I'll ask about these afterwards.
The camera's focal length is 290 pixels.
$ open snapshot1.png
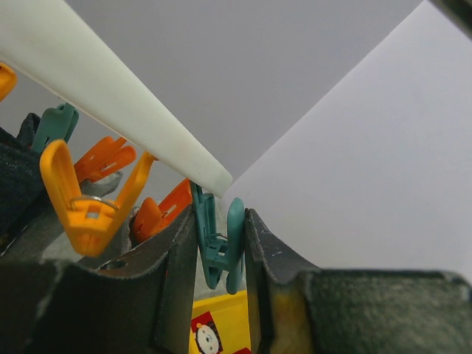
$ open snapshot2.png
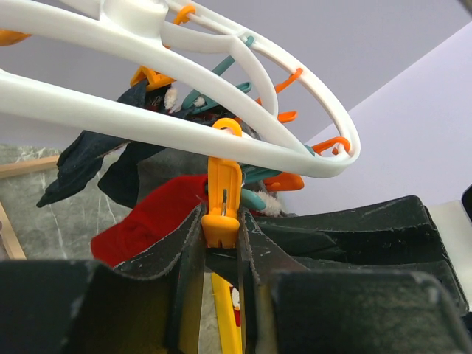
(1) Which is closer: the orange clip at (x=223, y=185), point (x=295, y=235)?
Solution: The orange clip at (x=223, y=185) is closer to the camera.
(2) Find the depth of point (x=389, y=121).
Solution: About 0.736 meters.
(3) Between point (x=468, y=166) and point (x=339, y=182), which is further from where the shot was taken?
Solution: Point (x=339, y=182), by depth.
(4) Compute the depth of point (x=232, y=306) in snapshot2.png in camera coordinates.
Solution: It's 0.567 meters away.
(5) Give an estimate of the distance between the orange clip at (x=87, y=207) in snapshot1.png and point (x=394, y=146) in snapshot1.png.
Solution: approx 0.730 meters
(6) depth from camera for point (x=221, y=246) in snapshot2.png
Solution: Estimated at 0.140 meters.
